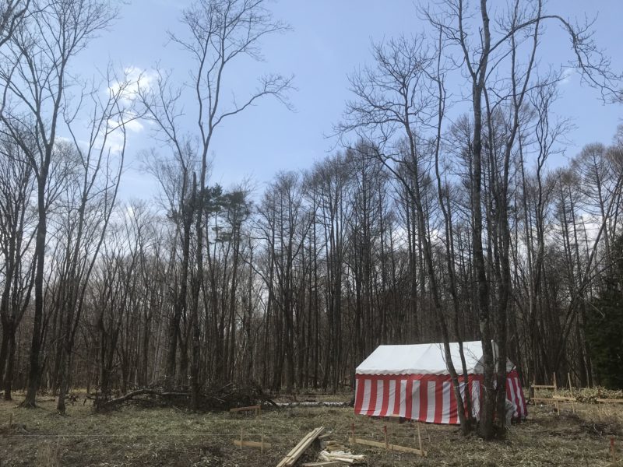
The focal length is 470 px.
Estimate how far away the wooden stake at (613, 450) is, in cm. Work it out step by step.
Endpoints: (611, 436), (614, 464)
Actual size ≈ 42.0 cm
Size in pixels = √((614 - 611)² + (464 - 436)²) = 28 px
Depth = focal length × actual size / size in pixels = 470 × 42.0 / 28 = 705.0 cm
